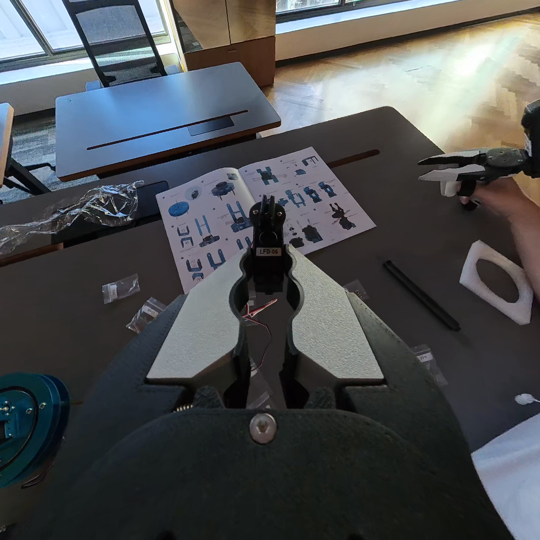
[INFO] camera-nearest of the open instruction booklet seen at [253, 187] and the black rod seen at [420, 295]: the black rod
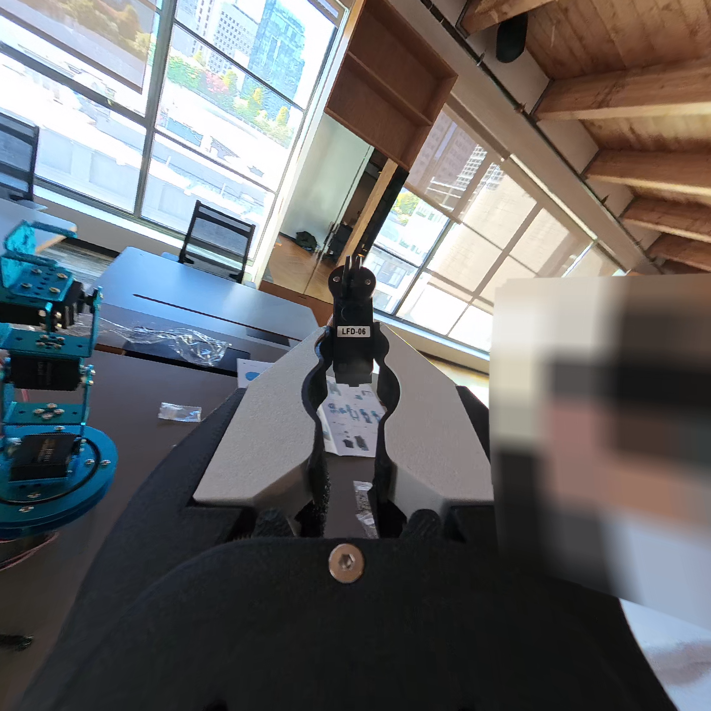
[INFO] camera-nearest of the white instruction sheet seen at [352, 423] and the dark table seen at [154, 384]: the dark table
